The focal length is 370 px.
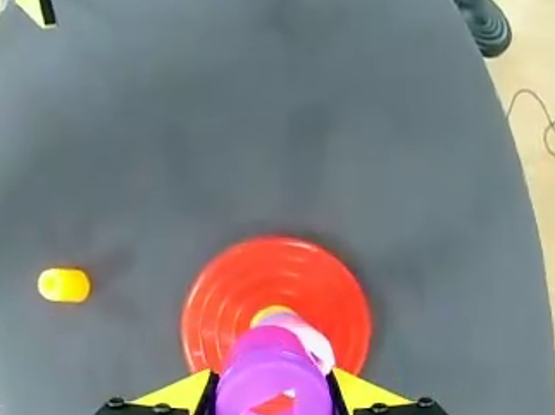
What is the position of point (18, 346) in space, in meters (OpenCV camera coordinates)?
(-0.287, 0.144, 0.304)

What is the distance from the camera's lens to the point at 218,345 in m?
0.294

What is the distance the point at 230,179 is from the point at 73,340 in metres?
0.229

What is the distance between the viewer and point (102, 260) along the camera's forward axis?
1.080 feet

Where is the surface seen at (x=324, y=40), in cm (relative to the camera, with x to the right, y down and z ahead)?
(5.4, -19.6, 39.1)

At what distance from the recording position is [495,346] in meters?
0.320

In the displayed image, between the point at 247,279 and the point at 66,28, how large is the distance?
412 millimetres

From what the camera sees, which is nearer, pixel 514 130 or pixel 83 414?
pixel 83 414

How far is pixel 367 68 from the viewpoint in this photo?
1.262 feet

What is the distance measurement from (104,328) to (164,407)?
27.3cm

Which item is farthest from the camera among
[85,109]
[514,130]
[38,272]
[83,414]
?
[514,130]

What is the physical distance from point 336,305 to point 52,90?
40.6 centimetres

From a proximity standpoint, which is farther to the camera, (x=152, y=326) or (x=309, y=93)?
(x=309, y=93)

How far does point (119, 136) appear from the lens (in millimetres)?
358

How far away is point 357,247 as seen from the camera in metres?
0.340

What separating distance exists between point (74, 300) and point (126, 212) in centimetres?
10.0

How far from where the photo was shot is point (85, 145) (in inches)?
13.97

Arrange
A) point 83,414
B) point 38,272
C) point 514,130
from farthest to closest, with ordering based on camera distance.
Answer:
point 514,130, point 38,272, point 83,414

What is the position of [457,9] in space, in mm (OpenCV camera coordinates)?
(249, -288, 415)

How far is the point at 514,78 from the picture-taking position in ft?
4.025

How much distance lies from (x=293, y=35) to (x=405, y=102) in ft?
0.487

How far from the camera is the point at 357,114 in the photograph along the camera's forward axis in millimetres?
371

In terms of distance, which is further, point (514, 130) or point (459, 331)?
point (514, 130)
